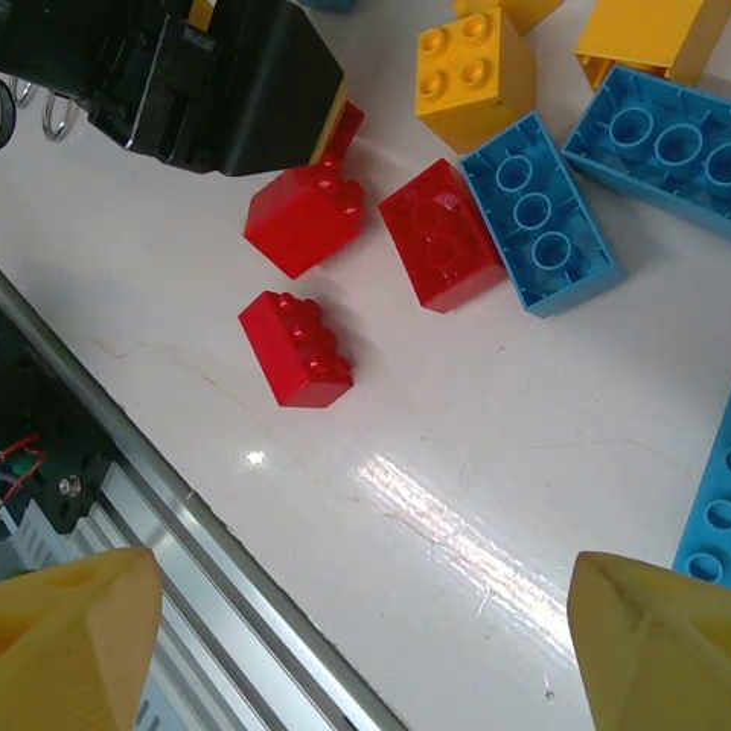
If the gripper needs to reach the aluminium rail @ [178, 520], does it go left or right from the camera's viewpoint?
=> left
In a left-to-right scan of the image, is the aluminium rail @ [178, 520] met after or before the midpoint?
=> before
